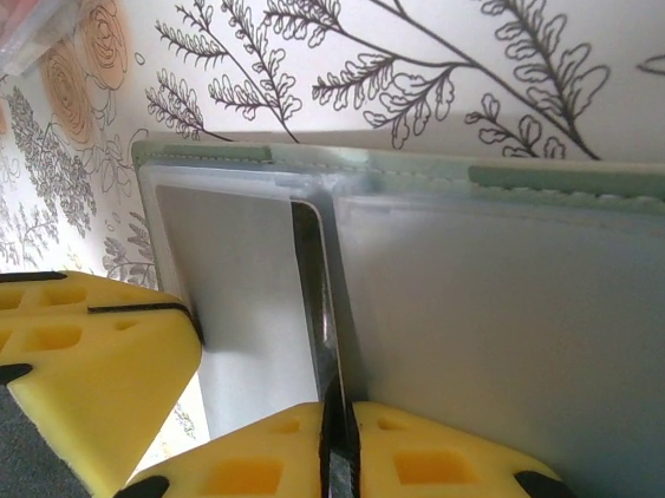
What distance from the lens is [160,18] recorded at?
102 mm

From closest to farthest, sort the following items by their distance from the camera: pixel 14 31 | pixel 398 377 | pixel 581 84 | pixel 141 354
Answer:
1. pixel 581 84
2. pixel 398 377
3. pixel 141 354
4. pixel 14 31

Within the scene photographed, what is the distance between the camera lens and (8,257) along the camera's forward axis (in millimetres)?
342

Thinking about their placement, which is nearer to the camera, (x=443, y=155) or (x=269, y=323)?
(x=443, y=155)

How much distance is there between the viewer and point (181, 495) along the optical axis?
5.8 centimetres

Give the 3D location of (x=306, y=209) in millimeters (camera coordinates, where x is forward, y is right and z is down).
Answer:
(84, -5, -7)

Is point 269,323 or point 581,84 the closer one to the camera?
point 581,84

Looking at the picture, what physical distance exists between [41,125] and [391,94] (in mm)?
174

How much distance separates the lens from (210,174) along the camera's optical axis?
103mm

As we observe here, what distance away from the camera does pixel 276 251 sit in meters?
0.094

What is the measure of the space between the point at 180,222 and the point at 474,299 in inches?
3.25

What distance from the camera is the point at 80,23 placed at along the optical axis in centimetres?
12.9

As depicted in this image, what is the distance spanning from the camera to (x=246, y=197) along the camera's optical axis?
0.313ft

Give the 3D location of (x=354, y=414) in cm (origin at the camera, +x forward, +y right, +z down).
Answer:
(8.2, 0.4, 3.0)

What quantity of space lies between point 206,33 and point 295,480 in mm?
83

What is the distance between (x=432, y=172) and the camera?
0.065m

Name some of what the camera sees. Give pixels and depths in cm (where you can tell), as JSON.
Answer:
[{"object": "card holder", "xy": [543, 182], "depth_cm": 5.5}, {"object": "thin dark credit card", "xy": [317, 306], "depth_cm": 9.1}, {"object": "clear plastic box", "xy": [6, 11]}]

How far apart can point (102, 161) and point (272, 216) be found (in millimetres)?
92
